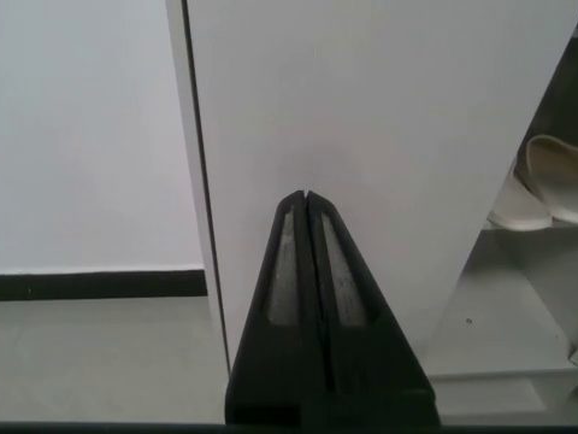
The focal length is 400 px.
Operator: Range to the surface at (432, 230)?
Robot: ~31 cm
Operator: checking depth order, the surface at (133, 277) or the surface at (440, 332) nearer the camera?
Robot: the surface at (440, 332)
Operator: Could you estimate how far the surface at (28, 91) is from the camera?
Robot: ~45 cm
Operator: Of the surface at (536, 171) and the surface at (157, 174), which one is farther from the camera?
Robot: the surface at (157, 174)
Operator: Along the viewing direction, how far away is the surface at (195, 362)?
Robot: ~60 cm
